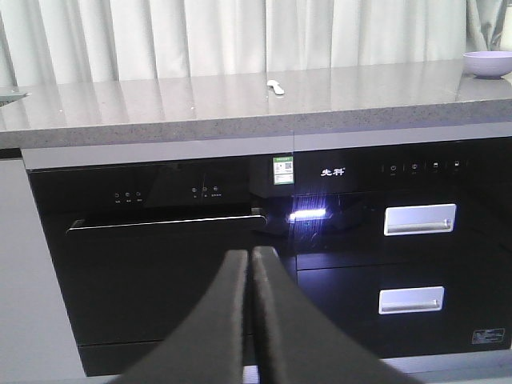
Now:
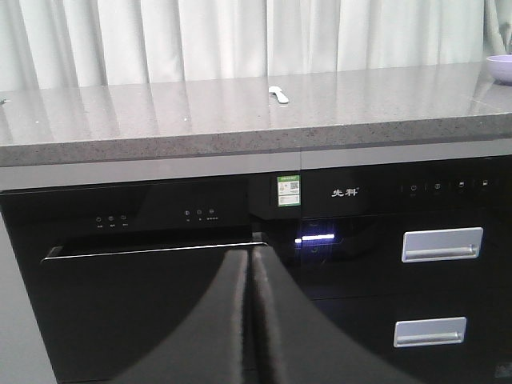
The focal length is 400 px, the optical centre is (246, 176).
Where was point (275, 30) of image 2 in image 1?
[274, 29]
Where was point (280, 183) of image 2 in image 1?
[276, 163]
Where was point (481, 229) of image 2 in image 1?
[454, 205]
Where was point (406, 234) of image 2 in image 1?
[387, 209]
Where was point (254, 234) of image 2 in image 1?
[253, 209]
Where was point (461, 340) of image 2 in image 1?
[439, 308]
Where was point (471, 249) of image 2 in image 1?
[446, 223]
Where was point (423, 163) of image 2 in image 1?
[401, 146]
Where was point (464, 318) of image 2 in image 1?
[442, 288]
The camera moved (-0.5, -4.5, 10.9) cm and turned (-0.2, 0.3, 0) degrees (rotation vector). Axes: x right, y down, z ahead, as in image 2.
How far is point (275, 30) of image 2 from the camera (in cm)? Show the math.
Match in image 1: (274, 29)
Lens distortion: small
Without the rotation = (274, 29) rotated by (0.2, -0.3, 0) degrees = (272, 27)
Parallax in x = 272 − 275 = -3 px, too small to triangulate
Depth ≈ 126.0 cm
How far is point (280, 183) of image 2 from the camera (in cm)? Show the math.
Match in image 1: (276, 163)
Lens distortion: small
Without the rotation = (276, 163) rotated by (0.2, -0.3, 0) degrees = (274, 162)
Parallax in y = 162 − 183 = -21 px
Pixels from centre = 162 − 176 = -14 px
Depth = (focal length × move down − pixels from centre × move ahead) ÷ parallax = (400 × (-4.5) − (-14) × 10.9) ÷ (-21) = (-1800 − (-152.6)) ÷ (-21) = -1647.4 ÷ (-21) = 78.4 cm
